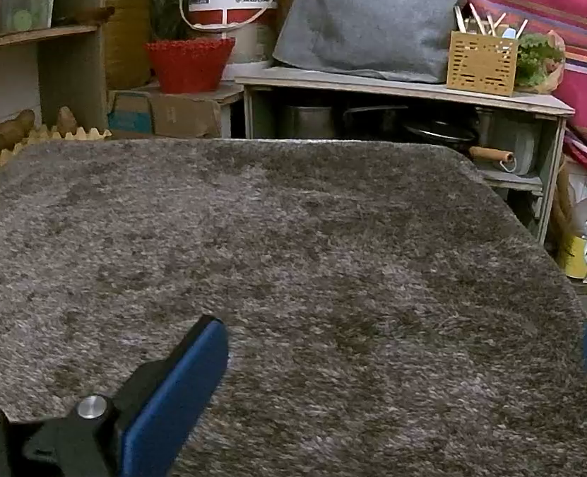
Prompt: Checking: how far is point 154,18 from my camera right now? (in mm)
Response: ~1142 millimeters

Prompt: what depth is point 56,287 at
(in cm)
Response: ~32.9 centimeters

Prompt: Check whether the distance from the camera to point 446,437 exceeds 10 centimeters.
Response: yes

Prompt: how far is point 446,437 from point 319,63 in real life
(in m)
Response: ~1.043 meters

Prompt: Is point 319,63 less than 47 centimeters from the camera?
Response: no

